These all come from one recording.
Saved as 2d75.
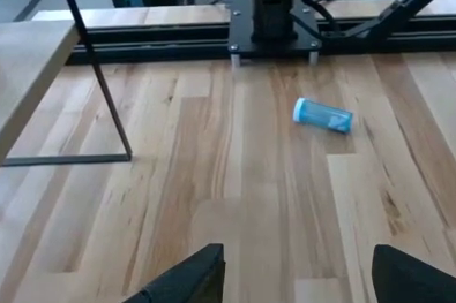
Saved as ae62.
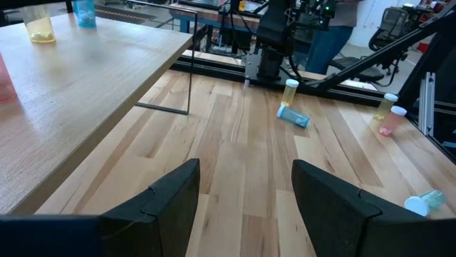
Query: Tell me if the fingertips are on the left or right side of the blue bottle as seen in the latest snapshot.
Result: right
